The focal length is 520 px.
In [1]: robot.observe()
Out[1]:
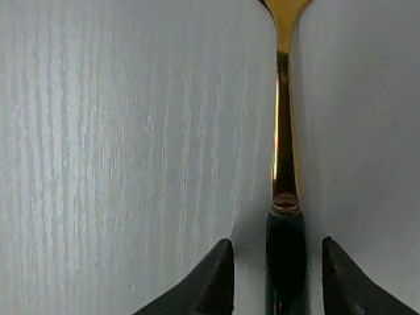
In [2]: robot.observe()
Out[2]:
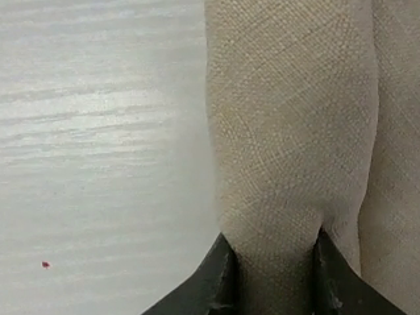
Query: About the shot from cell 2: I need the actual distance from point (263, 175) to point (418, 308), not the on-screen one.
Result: I get 8.3 cm.
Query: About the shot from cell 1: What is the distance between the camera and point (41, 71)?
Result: The camera is 14.5 cm from point (41, 71).
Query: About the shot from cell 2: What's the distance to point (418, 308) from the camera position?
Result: The depth is 16.3 cm.
